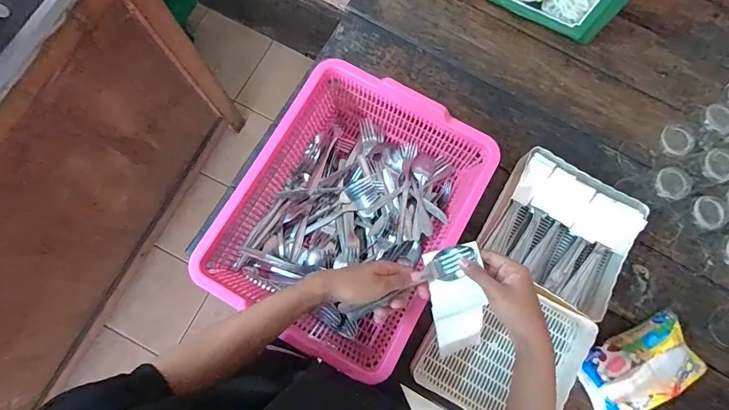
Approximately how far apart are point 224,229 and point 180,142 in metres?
0.681

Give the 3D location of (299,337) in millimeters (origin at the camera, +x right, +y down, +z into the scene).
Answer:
(-85, 173, 498)

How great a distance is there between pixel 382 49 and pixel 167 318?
1108mm

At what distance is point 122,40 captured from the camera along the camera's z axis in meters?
0.763

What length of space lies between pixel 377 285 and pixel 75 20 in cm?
69.4

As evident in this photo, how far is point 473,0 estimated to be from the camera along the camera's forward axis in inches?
29.72

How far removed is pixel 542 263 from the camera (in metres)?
0.637

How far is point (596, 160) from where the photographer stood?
69.3 centimetres

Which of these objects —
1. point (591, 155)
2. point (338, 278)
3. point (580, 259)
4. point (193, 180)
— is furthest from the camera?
point (193, 180)

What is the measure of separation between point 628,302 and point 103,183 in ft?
3.639

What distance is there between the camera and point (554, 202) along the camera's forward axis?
0.635 metres

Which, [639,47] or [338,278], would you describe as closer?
[338,278]

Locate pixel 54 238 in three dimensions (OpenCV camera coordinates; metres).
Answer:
(-0.683, 0.074, 0.840)

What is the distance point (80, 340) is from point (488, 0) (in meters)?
1.372

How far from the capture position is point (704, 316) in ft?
2.095

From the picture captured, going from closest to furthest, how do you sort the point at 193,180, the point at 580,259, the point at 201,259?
the point at 201,259
the point at 580,259
the point at 193,180

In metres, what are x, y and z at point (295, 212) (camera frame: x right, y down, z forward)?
(-0.110, 0.012, 0.610)

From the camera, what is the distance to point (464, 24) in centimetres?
73.8

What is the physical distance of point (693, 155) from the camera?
62.2 centimetres

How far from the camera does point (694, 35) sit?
2.469ft

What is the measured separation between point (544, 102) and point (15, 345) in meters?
1.263

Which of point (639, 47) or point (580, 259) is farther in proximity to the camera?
point (639, 47)
